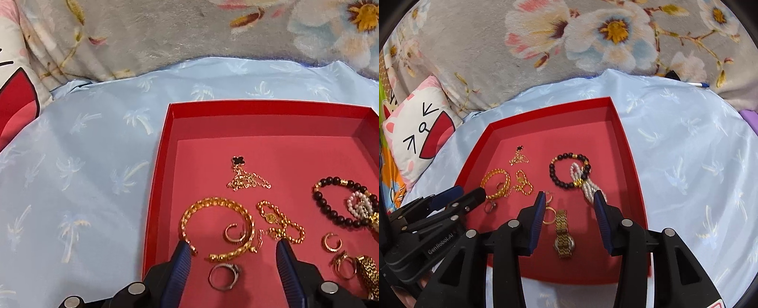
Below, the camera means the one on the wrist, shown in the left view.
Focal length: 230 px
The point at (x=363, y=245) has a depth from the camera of 14.0cm.
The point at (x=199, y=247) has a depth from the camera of 16.5cm.
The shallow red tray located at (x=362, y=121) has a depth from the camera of 22.3cm.
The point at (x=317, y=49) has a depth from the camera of 31.9cm.
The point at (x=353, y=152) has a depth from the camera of 22.1cm.
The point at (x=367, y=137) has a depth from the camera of 21.8cm.
